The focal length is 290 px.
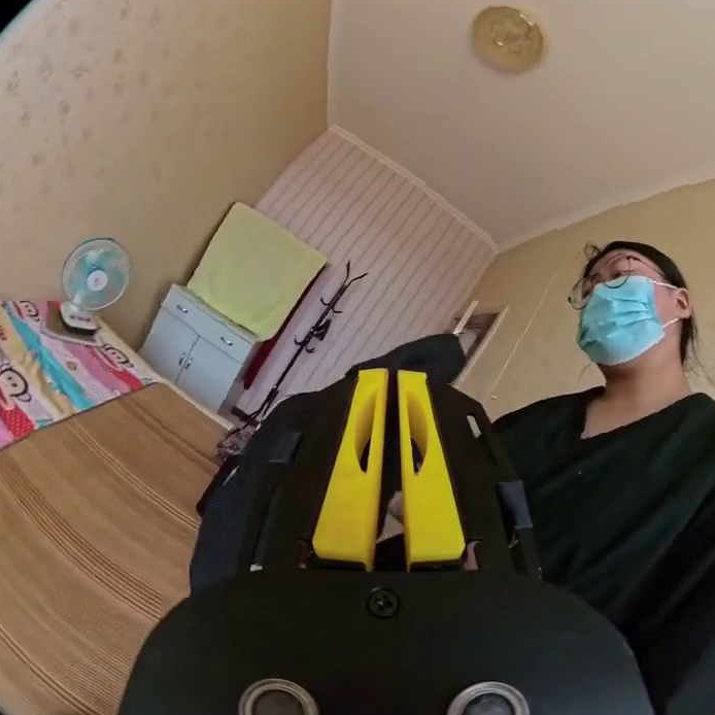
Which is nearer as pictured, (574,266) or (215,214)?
(574,266)

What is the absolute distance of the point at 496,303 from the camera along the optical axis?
2.558m

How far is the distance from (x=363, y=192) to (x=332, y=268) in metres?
1.064

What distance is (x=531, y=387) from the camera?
1.463m

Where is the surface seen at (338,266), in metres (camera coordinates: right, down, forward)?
(-0.220, -0.993, 3.111)

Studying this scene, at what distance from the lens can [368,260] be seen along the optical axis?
316.9 cm

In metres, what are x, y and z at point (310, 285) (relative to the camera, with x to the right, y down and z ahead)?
(-0.481, -0.723, 2.903)

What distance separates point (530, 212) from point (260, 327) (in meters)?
3.030

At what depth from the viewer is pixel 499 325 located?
7.345 ft

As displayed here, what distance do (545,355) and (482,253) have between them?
2.307 metres

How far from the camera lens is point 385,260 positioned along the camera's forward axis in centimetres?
318.9

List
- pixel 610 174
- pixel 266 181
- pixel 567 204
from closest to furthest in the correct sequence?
pixel 610 174, pixel 567 204, pixel 266 181

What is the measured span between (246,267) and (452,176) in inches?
96.17

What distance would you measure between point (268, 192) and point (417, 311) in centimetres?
225.5

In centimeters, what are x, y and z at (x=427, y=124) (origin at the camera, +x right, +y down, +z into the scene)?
(61.6, -239.5, 236.9)

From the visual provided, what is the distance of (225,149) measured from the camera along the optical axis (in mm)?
1987

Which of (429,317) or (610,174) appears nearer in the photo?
(610,174)

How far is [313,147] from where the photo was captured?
311.2cm

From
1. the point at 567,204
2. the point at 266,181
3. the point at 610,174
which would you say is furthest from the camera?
the point at 266,181

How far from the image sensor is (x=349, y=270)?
3067 mm

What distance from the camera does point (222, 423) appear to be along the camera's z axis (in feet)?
5.046

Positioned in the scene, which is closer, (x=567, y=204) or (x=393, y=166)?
(x=567, y=204)

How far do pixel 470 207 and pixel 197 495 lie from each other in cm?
378.0
